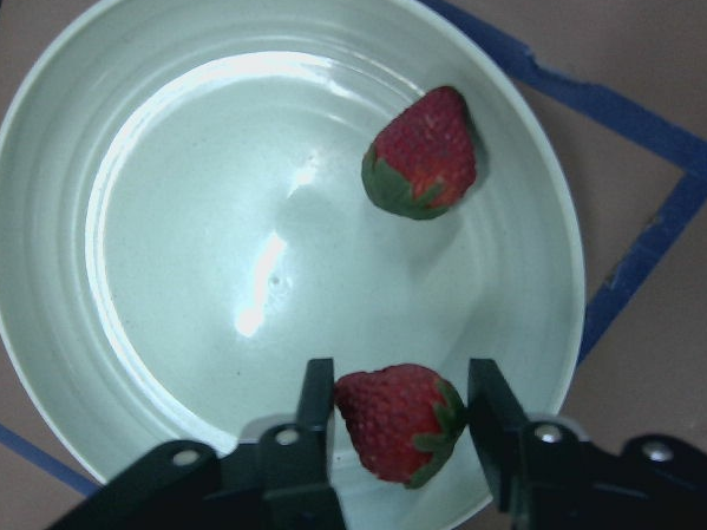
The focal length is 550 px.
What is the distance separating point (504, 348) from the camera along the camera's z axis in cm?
17.3

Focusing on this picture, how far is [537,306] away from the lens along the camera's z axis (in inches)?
6.45

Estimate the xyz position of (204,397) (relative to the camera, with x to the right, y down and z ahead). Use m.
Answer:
(-0.056, 0.050, 0.211)

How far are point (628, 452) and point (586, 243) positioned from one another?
0.082m

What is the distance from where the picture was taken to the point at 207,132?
183 millimetres

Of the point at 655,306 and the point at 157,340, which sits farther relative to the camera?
the point at 157,340

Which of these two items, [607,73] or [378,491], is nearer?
[607,73]

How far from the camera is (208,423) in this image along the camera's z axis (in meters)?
0.213

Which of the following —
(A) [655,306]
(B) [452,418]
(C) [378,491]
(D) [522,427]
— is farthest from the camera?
(C) [378,491]

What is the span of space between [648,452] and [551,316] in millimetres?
62

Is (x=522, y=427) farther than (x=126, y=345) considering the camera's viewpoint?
No

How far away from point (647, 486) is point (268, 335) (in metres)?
0.132

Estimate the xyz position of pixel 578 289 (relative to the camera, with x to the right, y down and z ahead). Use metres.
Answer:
(0.062, 0.007, 0.150)

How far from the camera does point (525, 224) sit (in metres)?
0.160

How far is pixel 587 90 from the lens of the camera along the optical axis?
0.161m

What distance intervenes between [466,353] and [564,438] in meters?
0.072

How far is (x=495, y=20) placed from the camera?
0.162 m

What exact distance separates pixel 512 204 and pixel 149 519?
0.397ft

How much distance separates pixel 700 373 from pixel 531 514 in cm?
12.6

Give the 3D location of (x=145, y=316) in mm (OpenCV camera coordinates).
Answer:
(-77, 19, 207)

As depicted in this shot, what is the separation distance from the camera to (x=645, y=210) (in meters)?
0.165

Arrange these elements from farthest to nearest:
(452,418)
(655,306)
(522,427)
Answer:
(655,306) > (452,418) > (522,427)

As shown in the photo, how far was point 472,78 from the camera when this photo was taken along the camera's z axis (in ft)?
0.494
